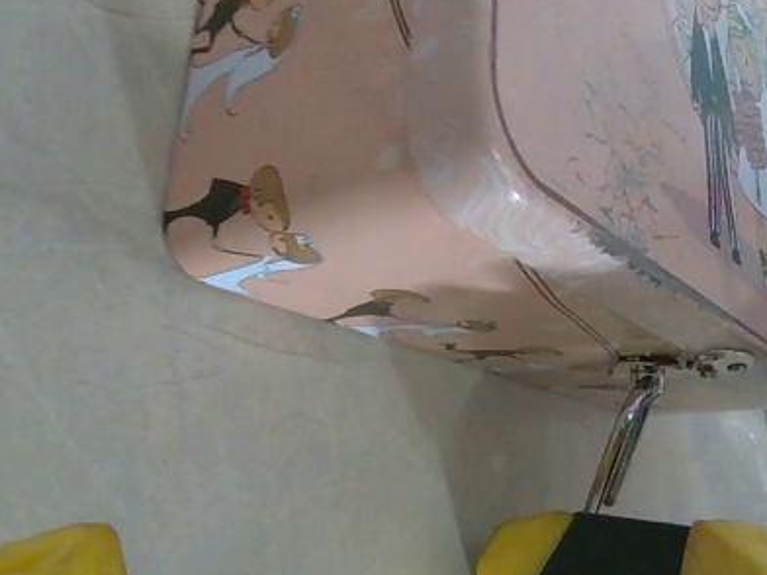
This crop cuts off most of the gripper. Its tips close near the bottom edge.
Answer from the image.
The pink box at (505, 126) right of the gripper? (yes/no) yes
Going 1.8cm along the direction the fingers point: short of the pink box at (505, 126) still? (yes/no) yes
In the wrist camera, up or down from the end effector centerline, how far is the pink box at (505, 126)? up 4.2cm
